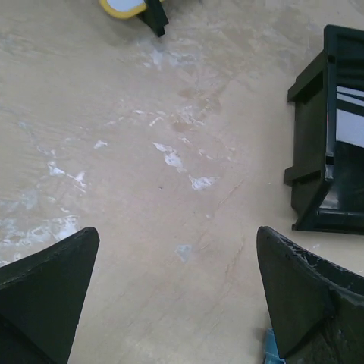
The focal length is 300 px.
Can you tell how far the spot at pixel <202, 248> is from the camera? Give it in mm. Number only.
288
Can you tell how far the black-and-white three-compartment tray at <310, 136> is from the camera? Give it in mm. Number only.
267
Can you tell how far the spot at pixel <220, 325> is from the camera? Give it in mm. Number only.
278
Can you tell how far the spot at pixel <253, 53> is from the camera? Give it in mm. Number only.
327
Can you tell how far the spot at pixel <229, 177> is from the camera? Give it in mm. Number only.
302
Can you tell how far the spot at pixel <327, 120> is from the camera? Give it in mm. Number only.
236
